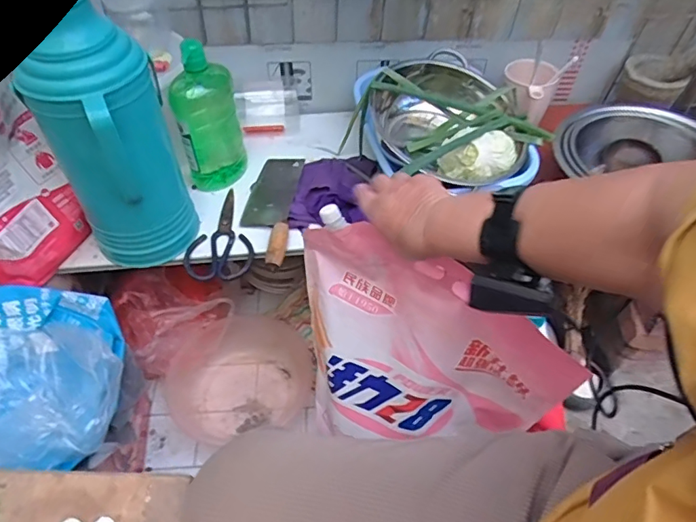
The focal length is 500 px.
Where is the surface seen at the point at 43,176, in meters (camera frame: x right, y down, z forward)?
(-0.427, -0.118, 0.703)

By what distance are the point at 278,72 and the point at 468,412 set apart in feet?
2.231

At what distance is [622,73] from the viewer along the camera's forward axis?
0.956m

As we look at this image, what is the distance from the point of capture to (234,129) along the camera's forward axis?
2.769 ft

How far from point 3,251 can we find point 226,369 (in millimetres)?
450

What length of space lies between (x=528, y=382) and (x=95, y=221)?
61.5 cm

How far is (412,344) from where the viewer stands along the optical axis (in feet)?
2.219

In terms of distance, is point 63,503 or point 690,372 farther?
point 63,503

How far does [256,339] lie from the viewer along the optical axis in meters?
1.001

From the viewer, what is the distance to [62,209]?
0.735m

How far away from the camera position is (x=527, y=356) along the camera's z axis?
58.0cm

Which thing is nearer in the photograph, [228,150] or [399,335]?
[399,335]

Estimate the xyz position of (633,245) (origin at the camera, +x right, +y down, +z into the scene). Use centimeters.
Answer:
(18.8, -1.1, 33.2)

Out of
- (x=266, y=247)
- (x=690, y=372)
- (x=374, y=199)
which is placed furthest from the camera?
(x=266, y=247)

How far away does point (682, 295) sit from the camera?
0.238 meters

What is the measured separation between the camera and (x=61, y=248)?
741 mm

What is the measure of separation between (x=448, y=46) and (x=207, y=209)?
498 millimetres

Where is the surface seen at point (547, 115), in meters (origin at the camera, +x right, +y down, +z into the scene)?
(0.424, -0.309, 1.067)

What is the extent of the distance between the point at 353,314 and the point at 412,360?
103mm

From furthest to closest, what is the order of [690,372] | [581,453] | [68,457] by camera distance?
[68,457] → [581,453] → [690,372]

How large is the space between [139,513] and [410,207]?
0.447 meters

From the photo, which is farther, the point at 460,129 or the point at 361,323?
the point at 460,129

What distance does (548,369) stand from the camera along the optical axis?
0.557m
